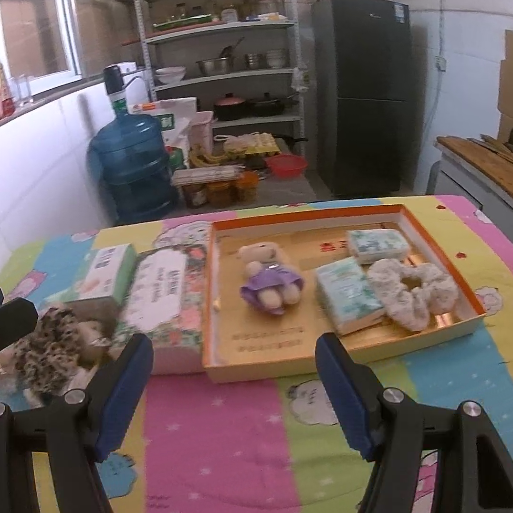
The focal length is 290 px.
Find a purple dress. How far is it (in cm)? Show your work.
Pixel: (275, 275)
Edges: (244, 299), (293, 271)
Size in pixels = √((293 − 244)² + (299 − 271)²) = 56 px
True size ≈ 6.0 cm
Distance = focal length × true size ÷ size in pixels = 290 × 6.0 ÷ 56 = 31.1 cm
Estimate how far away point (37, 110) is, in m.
0.598
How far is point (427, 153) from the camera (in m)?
1.719
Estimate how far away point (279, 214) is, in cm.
40.6
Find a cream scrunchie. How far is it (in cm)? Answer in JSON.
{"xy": [410, 307], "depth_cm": 25.8}
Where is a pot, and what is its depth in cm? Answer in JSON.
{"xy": [227, 109], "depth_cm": 184.1}
